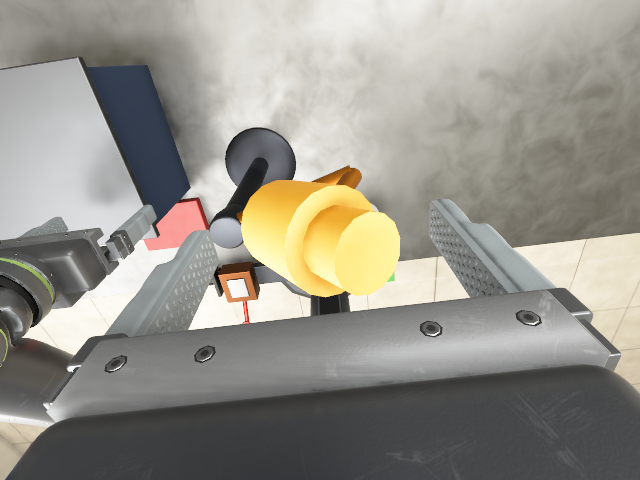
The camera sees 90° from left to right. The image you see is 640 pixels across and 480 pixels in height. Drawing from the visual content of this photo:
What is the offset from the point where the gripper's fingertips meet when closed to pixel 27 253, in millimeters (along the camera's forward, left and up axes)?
(123, 264, -16)

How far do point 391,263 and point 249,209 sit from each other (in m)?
0.137

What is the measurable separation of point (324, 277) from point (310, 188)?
0.069 m

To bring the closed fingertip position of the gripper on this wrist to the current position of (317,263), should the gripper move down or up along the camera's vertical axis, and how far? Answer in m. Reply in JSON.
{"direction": "down", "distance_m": 0.020}

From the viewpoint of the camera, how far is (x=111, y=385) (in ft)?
0.221

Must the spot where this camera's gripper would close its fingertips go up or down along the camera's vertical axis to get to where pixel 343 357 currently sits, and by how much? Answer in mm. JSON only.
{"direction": "down", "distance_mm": 28}

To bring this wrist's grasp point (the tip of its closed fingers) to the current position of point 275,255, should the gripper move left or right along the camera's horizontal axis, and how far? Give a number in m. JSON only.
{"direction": "left", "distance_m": 0.034}

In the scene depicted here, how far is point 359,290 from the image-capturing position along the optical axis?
21.9 centimetres

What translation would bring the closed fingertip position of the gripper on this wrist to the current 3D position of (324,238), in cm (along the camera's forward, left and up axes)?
(5.0, -0.3, -0.3)

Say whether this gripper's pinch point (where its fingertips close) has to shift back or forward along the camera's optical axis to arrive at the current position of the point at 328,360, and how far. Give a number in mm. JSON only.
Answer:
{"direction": "back", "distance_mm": 98}

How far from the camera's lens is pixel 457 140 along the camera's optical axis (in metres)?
0.603

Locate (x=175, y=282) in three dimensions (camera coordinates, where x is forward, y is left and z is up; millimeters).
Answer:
(123, 56, -16)

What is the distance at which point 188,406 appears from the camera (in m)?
0.061

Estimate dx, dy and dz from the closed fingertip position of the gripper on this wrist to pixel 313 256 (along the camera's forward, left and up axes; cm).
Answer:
(6.0, 0.5, -1.6)

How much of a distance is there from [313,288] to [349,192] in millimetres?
80

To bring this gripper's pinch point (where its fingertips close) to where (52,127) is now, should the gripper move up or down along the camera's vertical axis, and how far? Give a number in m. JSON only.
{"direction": "up", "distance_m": 0.137}

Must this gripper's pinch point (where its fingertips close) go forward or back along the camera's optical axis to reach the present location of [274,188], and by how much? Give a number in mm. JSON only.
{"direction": "forward", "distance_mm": 116}

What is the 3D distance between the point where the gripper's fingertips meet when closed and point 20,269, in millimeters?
272

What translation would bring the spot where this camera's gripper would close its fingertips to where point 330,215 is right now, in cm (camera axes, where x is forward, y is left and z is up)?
(5.9, -0.7, 1.3)

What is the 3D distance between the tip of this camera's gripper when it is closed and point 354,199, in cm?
9.6
